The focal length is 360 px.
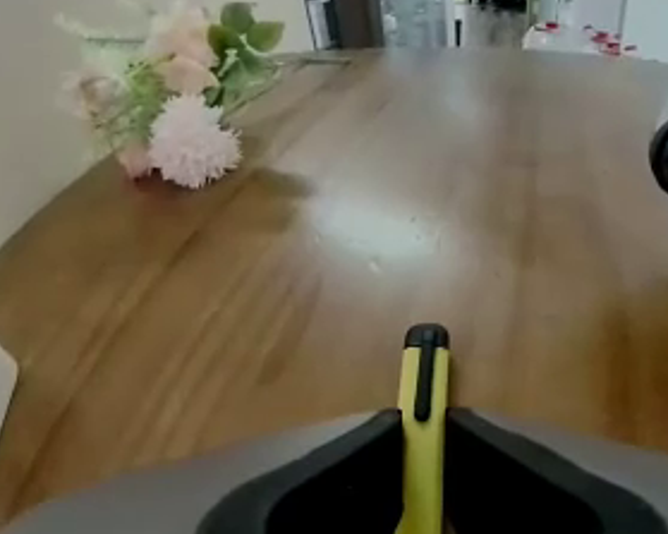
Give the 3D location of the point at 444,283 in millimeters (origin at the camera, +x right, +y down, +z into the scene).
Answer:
(46, 8, 149)

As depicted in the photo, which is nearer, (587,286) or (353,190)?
(587,286)

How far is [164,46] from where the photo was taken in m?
0.22

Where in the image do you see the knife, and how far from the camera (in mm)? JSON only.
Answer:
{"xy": [415, 499], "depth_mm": 101}

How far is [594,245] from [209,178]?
0.803ft

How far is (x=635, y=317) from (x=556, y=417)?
0.06 meters

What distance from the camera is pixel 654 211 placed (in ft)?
0.46

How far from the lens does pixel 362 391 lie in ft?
0.41

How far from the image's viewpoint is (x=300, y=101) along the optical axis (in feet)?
1.12

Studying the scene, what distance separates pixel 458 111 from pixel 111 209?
11.15 inches

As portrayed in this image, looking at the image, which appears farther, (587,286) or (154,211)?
(154,211)

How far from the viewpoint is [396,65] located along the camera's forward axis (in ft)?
1.24

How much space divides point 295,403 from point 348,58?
0.45 m

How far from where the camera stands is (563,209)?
160 millimetres

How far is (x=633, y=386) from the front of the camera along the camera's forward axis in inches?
3.74

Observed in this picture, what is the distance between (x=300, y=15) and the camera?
66.0 cm

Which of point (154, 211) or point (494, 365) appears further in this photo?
point (154, 211)

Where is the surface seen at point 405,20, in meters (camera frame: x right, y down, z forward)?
(0.536, -2.131, 2.659)
